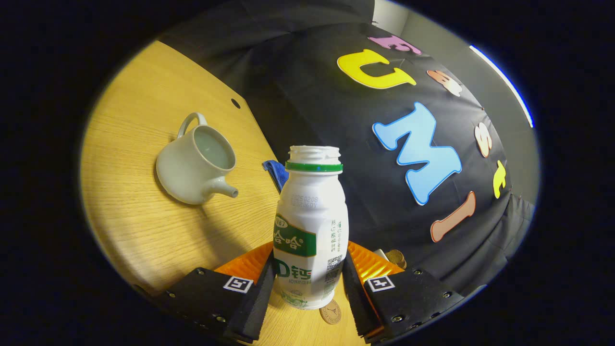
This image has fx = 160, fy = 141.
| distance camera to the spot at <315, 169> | 3.6 in |
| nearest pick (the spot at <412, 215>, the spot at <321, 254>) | the spot at <321, 254> |
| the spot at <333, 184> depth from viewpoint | 3.8 in |
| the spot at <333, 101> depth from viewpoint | 19.7 in |
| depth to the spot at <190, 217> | 5.5 in |
